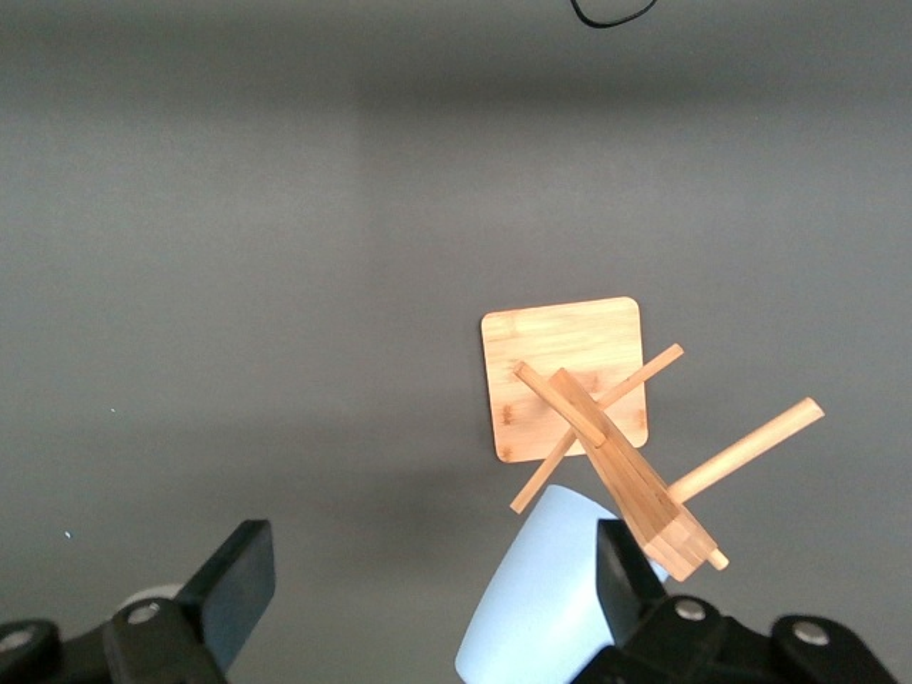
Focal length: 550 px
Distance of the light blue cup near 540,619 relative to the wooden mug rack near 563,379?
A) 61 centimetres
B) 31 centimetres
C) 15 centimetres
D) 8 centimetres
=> B)
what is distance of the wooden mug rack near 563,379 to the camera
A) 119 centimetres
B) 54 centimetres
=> B)
